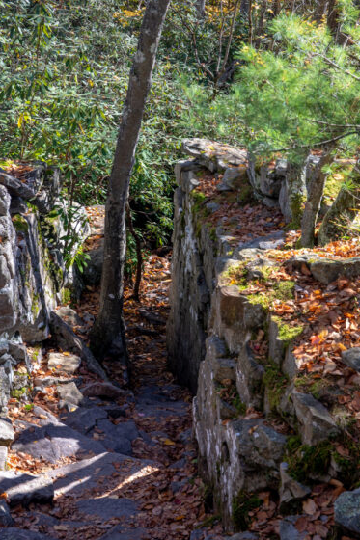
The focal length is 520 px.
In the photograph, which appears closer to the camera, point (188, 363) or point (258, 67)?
point (258, 67)

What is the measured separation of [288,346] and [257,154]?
215cm

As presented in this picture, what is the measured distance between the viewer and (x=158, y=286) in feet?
46.3

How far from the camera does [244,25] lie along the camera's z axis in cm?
1841

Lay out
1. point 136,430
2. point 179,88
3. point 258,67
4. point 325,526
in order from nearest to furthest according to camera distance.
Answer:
1. point 325,526
2. point 258,67
3. point 136,430
4. point 179,88

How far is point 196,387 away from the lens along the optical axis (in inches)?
357

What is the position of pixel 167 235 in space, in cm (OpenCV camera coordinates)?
(-37, -102, 1548)

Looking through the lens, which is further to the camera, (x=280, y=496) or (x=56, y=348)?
(x=56, y=348)

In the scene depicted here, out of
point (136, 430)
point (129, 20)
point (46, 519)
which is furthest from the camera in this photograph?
point (129, 20)

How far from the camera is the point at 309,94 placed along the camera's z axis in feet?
16.0

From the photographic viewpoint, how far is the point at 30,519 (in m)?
4.82

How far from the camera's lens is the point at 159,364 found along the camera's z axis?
11.0 meters

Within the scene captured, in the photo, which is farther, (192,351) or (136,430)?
(192,351)

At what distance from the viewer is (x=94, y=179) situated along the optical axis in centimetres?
996

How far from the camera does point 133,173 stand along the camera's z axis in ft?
37.1

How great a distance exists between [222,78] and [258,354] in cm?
1415

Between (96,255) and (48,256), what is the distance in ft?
10.4

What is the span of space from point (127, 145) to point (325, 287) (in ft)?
14.6

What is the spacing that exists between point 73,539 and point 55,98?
763 centimetres

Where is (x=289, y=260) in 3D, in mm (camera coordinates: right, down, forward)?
(1194, -100, 5715)

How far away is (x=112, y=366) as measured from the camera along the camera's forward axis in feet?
30.8

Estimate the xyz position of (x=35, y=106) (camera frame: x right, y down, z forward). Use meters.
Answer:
(-2.82, -3.19, 10.18)

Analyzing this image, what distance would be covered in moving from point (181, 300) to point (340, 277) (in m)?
5.29
